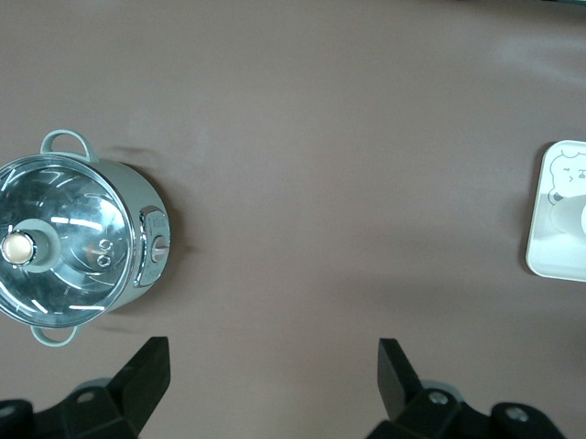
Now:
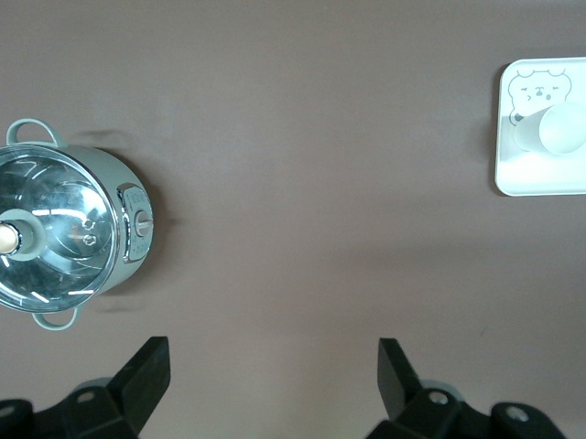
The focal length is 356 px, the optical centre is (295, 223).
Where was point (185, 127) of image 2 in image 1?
[217, 157]
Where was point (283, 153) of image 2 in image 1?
[311, 197]
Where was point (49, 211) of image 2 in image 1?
[68, 220]
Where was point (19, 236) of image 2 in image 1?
[34, 247]
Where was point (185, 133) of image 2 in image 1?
[216, 162]
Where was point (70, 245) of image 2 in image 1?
[83, 258]
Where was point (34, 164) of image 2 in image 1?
[61, 173]
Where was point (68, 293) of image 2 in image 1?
[70, 307]
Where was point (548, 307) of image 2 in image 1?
[568, 400]
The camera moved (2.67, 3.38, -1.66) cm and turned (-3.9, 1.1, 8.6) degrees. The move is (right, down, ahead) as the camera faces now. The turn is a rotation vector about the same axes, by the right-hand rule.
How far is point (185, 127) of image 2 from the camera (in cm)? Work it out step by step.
Same point in image 1: (217, 157)
Lens distortion: small
With the camera's turn undone = (217, 157) rotated by (3.9, -1.1, -8.6) degrees = (198, 145)
Disparity in y = 145 - 127 = 18 px
Pixels from centre = 145 - 223 = -78 px
Depth = (focal length * move down - pixels from centre * move ahead) / disparity = (356 * 3.38 - (-78) * (-1.66)) / 18 = (1203.28 - 129.48) / 18 = 1073.8 / 18 = 59.7 cm
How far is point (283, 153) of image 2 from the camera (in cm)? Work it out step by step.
Same point in image 1: (311, 197)
Lens distortion: small
With the camera's turn undone = (311, 197) rotated by (3.9, -1.1, -8.6) degrees = (298, 171)
Disparity in y = 171 - 153 = 18 px
Pixels from centre = 171 - 223 = -52 px
Depth = (focal length * move down - pixels from centre * move ahead) / disparity = (356 * 3.38 - (-52) * (-1.66)) / 18 = (1203.28 - 86.32) / 18 = 1116.96 / 18 = 62.1 cm
